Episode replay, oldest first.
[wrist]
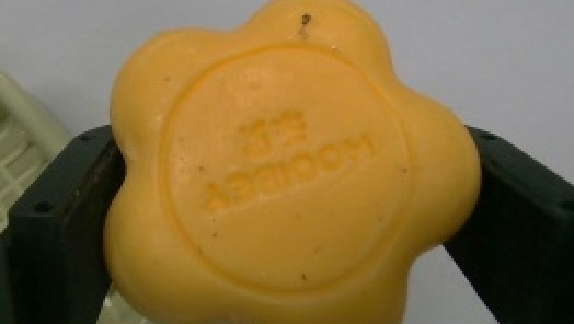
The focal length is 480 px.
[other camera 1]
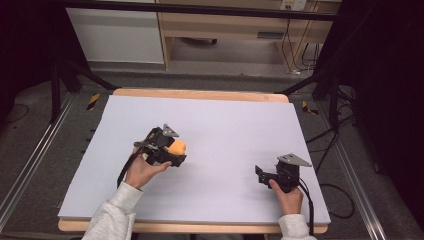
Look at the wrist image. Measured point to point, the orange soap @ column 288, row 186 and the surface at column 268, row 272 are 0.012 m apart.
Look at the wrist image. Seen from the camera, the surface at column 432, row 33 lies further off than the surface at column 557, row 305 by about 0.139 m.
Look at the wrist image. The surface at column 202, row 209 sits 0.068 m from the camera.
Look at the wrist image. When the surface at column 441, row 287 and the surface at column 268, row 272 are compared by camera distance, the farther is the surface at column 441, row 287.
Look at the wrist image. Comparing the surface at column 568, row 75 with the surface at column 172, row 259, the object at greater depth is the surface at column 568, row 75.
